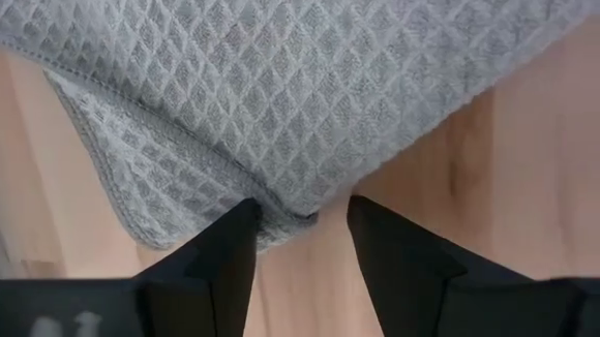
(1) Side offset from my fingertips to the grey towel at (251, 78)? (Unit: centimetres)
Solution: left: 1.6 centimetres
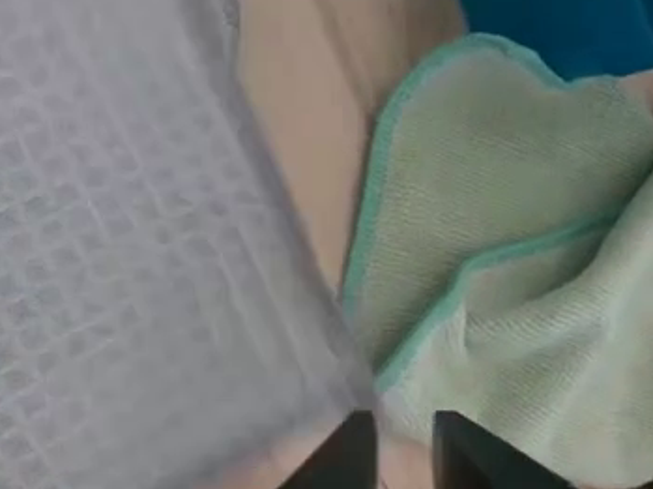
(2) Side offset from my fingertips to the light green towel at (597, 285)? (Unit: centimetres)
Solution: right: 7.9 centimetres
